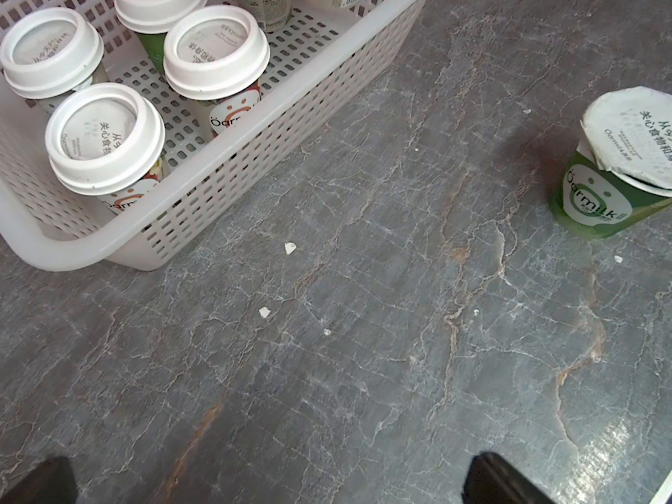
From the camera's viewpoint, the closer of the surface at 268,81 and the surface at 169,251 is the surface at 169,251.
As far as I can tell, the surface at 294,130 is 29.0 centimetres from the camera.
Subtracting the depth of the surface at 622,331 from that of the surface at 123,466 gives -5.3 centimetres.
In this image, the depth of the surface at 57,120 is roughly 22.5 centimetres.
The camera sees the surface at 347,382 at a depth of 25.7 centimetres.
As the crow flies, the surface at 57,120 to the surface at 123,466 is 20.0 centimetres.
